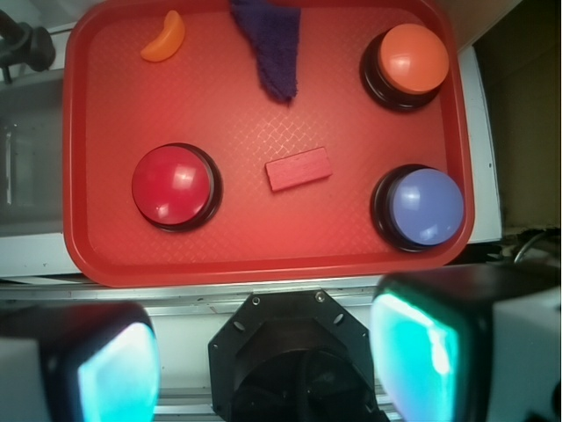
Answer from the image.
- Guess how far pixel (163, 48) is from the lens.
A) 0.525 m
B) 0.163 m
C) 0.293 m
D) 0.942 m
- C
- Pixel (43, 269) — depth?
A) 0.558 m
B) 0.290 m
- B
- At what distance from the camera does pixel (261, 178) appear?
A) 0.649 m
B) 1.420 m
C) 0.297 m
- C
- Let me know the depth of pixel (141, 253).
A) 1.884 m
B) 0.543 m
C) 1.012 m
D) 0.292 m
- D
- Next: pixel (217, 348) or pixel (482, 190), which is closer to the camera?
A) pixel (217, 348)
B) pixel (482, 190)
- A
